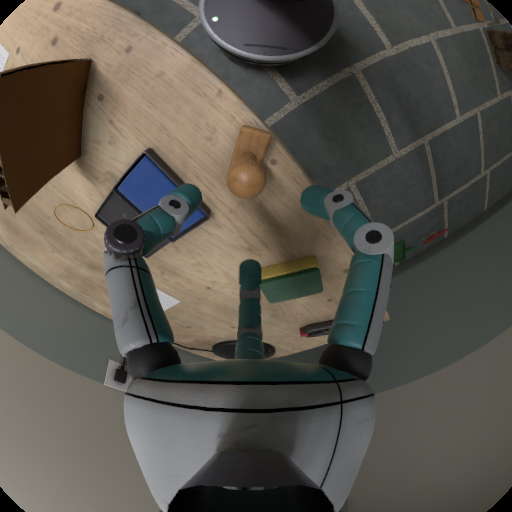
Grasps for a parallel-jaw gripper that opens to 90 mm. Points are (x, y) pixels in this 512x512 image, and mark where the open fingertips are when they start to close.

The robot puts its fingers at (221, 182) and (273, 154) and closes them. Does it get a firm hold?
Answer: Yes

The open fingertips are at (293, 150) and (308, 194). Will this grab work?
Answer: No

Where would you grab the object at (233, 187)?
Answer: [[216, 168], [277, 171]]

